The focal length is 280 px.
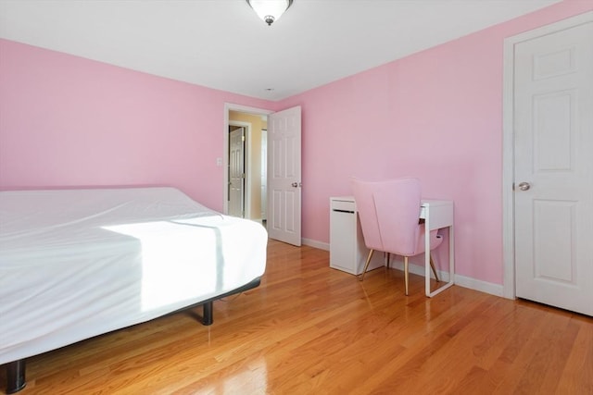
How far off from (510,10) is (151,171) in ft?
12.3

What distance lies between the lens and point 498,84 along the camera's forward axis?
2.26 m

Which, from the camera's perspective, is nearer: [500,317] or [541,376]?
[541,376]

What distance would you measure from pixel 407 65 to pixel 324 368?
112 inches

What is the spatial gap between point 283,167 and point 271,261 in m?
1.56

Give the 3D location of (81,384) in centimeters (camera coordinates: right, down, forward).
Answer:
(-99, 86, 128)

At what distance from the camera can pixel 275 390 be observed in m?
1.24

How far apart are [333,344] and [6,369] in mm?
1645

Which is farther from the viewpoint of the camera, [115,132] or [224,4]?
[115,132]

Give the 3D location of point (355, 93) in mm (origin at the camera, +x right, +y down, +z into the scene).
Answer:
(708, -1249, 3348)

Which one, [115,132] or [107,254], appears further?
[115,132]

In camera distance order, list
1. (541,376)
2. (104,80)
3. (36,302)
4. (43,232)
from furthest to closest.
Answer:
(104,80) > (43,232) > (541,376) > (36,302)

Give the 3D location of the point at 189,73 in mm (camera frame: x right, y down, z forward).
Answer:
(-1272, -1476, 3307)

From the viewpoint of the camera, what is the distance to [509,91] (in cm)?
220

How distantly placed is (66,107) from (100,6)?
127cm

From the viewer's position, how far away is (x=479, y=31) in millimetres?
2365

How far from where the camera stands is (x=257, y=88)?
3.84m

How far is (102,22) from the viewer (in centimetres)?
226

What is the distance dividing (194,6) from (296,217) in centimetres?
270

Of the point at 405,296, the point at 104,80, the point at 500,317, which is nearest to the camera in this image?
the point at 500,317

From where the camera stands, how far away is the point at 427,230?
2252 mm

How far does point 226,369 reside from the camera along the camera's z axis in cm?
138

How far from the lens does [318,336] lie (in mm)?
1678
